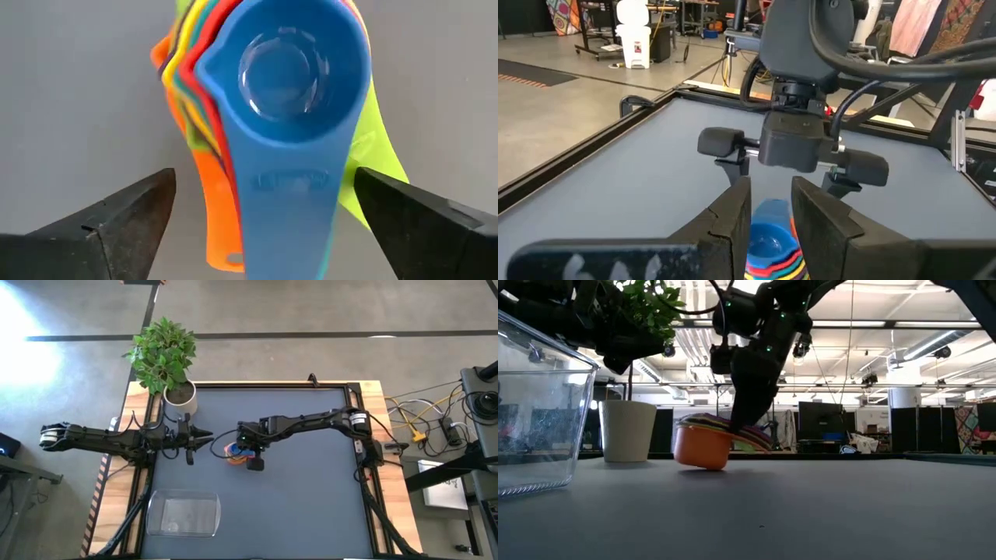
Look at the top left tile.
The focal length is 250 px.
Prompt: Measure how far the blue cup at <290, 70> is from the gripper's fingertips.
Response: 5 centimetres, roughly.

